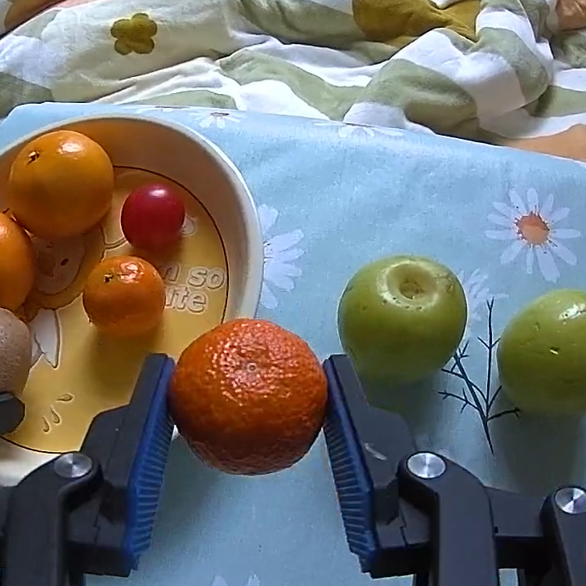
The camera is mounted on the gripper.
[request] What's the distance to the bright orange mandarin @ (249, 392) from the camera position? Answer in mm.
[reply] 101 millimeters
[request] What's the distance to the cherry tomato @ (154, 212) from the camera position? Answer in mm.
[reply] 234 millimeters
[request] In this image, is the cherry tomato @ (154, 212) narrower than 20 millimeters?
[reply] no
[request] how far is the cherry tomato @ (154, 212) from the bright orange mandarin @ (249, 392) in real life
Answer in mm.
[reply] 148 millimeters
